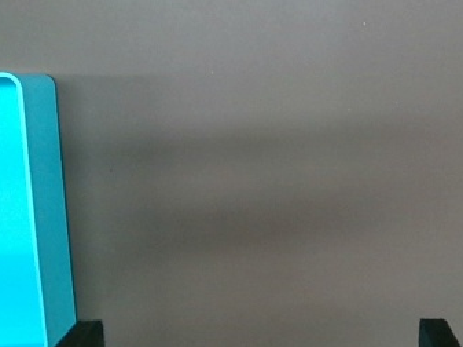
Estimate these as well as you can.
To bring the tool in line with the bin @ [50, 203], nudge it left.
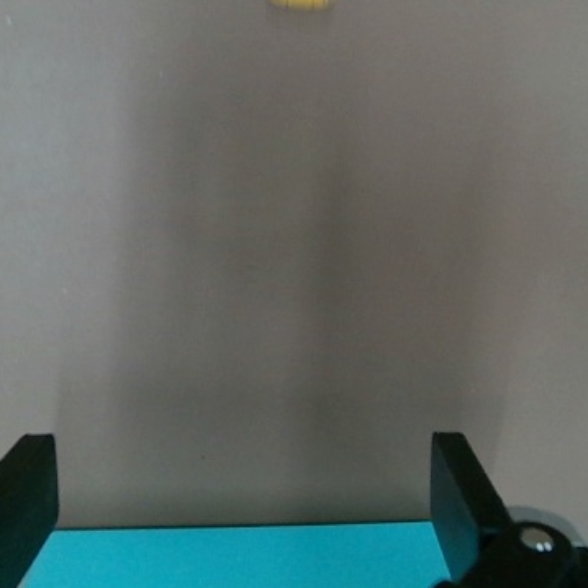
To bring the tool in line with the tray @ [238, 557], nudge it left.
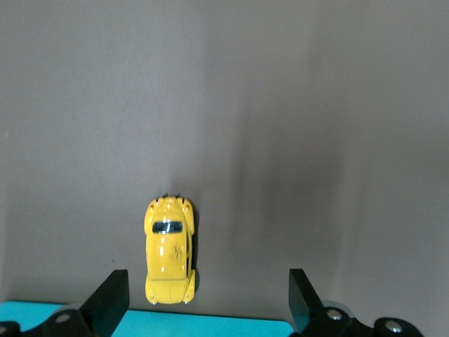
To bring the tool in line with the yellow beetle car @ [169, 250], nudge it left.
